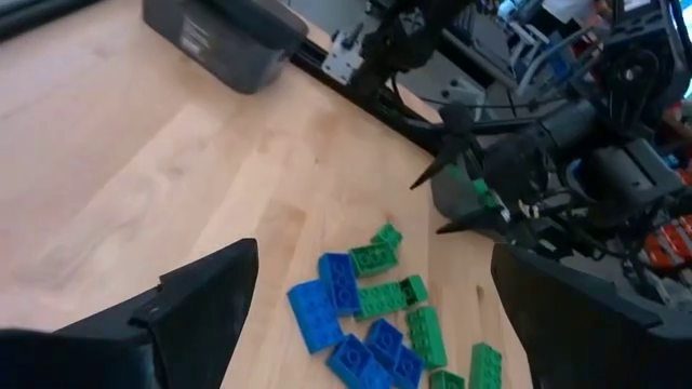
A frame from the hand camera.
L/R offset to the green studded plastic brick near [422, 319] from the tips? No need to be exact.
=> right by 3 in
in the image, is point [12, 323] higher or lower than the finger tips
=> lower
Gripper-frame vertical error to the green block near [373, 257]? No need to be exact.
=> down by 6 in
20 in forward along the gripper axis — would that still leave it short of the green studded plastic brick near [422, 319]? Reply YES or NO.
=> NO
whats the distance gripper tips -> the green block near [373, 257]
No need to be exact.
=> about 12 in
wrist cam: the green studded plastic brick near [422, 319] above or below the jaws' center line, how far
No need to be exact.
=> down by 8 in
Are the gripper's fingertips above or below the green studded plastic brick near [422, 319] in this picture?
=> above
